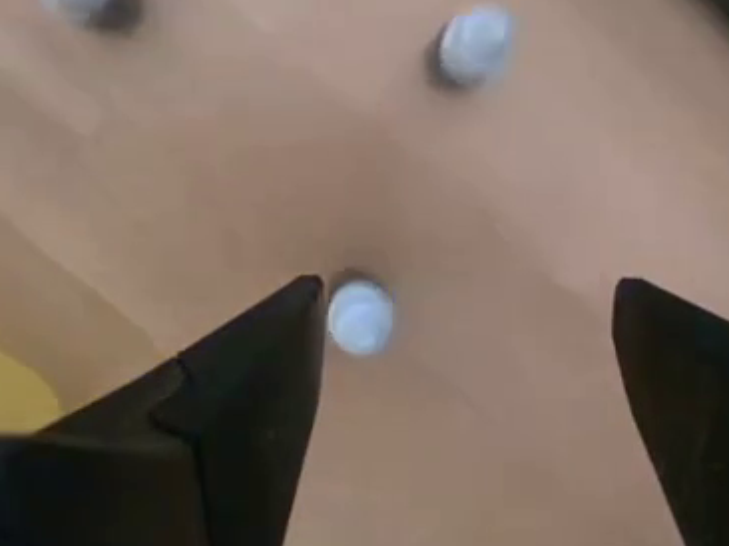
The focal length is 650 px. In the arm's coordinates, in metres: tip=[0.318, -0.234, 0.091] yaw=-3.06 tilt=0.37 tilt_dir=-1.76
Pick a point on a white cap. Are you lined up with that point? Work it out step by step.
White cap: pixel (359, 319)
Where the gripper would land: (408, 273)
Gap right in the image ≈ -0.017 m
Gap up in the image ≈ -0.010 m
Image right, in the arm's axes = (cos(yaw), sin(yaw)) = (cos(-3.06), sin(-3.06)) = (-0.997, -0.082)
Image up, in the arm's axes = (-sin(yaw), cos(yaw)) = (0.082, -0.997)
Move = gap right × image right + gap up × image up = -0.017 × (-0.997, -0.082) + (-0.010) × (0.082, -0.997) = (0.016, 0.011) m
Goal = tip + move = (0.318, -0.234) + (0.016, 0.011) = (0.334, -0.223) m
Length of the move = √(0.016² + 0.011²) = 0.019 m
Lined up (within 0.02 m)? 0.019 < 0.02, so yes
